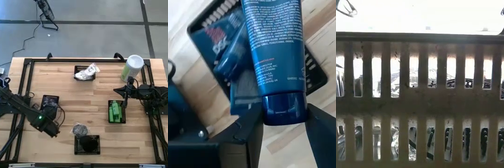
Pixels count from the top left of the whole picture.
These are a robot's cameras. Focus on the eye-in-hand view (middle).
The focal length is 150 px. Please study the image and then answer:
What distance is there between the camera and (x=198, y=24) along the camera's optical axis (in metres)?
0.21

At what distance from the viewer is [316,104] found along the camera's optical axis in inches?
8.39

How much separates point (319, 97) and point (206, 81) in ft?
0.63

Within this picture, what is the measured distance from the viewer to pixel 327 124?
0.07 metres

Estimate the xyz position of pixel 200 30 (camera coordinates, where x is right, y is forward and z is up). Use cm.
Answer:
(-6.8, 20.9, 7.1)

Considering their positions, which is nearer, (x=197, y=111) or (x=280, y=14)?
(x=280, y=14)

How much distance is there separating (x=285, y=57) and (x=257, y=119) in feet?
0.14

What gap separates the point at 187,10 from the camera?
27.2cm

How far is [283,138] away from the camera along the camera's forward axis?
237mm

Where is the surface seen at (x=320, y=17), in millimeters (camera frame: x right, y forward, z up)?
(94, 197, 92)

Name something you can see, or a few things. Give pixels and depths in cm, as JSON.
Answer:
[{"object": "dark blue tube", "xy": [275, 42], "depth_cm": 9.3}, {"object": "black basket", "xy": [317, 77], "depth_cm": 16.3}]

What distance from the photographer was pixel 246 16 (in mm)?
101

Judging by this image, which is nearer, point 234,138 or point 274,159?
point 234,138

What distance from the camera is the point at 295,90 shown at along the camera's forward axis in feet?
0.29

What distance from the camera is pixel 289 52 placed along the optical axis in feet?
0.30

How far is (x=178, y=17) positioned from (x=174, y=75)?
0.10 meters

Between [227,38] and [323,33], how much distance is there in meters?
0.13

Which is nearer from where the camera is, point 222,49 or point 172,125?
point 222,49
